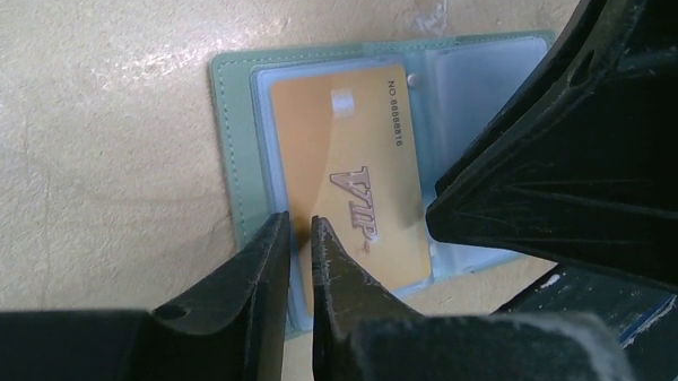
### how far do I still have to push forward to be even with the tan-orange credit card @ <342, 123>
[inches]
That'd be 1.3 in.

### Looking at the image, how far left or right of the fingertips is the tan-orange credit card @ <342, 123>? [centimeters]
Close to 1.5 cm to the right.

